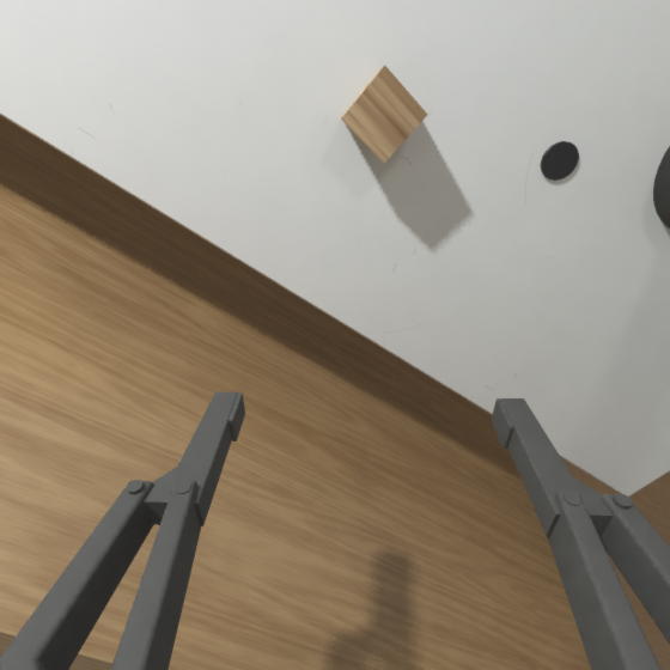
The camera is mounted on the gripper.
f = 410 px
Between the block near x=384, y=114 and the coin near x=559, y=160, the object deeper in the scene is the coin.
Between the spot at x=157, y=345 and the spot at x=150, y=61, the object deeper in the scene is the spot at x=157, y=345.
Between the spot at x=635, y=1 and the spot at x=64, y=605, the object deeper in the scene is the spot at x=635, y=1.
